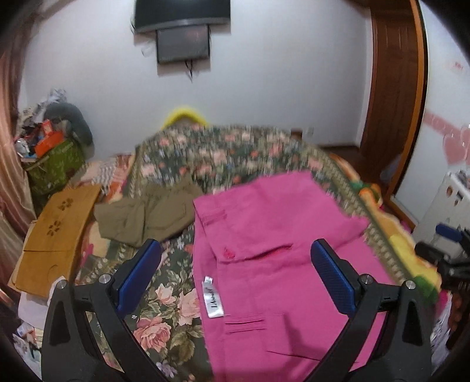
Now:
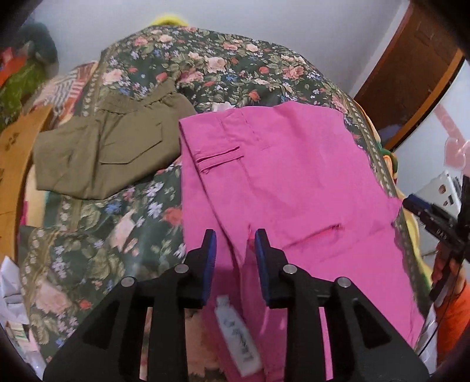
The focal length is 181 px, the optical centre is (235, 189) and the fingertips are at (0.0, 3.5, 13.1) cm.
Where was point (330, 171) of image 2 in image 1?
[291, 217]
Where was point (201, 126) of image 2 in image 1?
[204, 202]
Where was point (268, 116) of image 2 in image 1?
[245, 191]
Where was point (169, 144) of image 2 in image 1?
[190, 214]
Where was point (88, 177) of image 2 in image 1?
[139, 235]
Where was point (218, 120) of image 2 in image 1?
[213, 198]
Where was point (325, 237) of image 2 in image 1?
[278, 253]
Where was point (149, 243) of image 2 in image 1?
[176, 260]
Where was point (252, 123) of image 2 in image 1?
[234, 197]
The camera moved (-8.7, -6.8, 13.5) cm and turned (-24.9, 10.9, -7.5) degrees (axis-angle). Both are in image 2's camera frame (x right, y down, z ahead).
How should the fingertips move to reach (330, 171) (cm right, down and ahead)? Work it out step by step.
In image 1: (291, 217)
Lens distortion: too large to triangulate
Depth ≈ 23.2 cm
Right of the camera ≈ 13.4 cm
Down from the camera ≈ -2.5 cm
From the fingertips = (right, down, depth) − fingertips = (13.4, -2.5, 23.2) − (0.0, 3.5, 13.1) = (13.4, -6.0, 10.1) cm
Between the fingers? no
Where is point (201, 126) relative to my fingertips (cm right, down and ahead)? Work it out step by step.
In image 1: (204, 202)
Lens distortion: small
Corrected for the turn = (204, 202) rotated by (24.9, -10.9, 7.5) degrees = (167, 111)
Disparity in x = 167 − 201 = -34 px
Pixels from centre = 167 − 235 = -68 px
Depth = (focal length × move right − pixels from centre × move ahead) / disparity = (181 × (-8.7) − (-68) × 13.5) / (-34) = (-1574.7 − (-918)) / (-34) = -656.7 / (-34) = 19.3 cm
Right of the camera ≈ -3.9 cm
Down from the camera ≈ -7.0 cm
From the fingertips = (right, down, depth) − fingertips = (-3.9, -7.0, 19.3) − (0.0, 3.5, 13.1) = (-3.9, -10.5, 6.2) cm
Between the fingers? no
